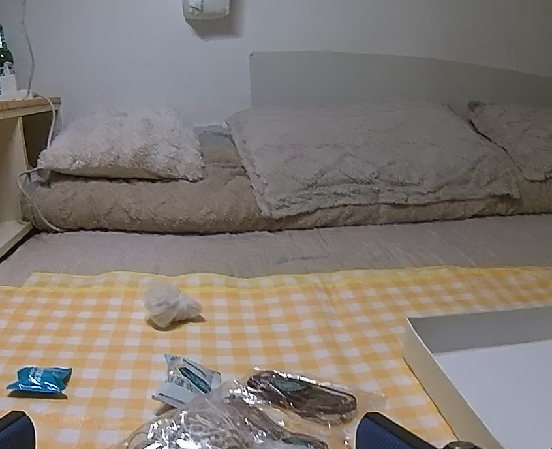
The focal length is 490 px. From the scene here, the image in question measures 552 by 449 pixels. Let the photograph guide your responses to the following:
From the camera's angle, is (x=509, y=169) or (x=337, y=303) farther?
(x=509, y=169)

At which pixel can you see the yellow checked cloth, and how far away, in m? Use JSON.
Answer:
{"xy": [262, 297], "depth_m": 0.727}

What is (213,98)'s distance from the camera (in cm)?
138.3

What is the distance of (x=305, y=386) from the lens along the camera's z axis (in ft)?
1.623

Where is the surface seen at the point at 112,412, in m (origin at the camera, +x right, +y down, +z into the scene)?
(-0.157, 0.182, 0.429)

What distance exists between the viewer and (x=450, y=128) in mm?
1277

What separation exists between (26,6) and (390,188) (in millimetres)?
1134

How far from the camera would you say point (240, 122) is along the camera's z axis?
1.285 m

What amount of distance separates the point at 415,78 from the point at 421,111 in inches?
6.81

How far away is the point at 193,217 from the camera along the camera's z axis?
1.032 metres

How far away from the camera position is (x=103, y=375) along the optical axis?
19.51 inches

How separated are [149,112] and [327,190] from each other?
1.542 feet

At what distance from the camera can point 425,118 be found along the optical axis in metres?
1.309

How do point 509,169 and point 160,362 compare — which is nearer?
point 160,362

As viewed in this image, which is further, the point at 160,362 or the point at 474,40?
the point at 474,40

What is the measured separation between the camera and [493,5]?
142.3cm

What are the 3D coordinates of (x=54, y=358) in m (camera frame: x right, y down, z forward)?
(-0.261, 0.155, 0.518)

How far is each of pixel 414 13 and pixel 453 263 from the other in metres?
0.918
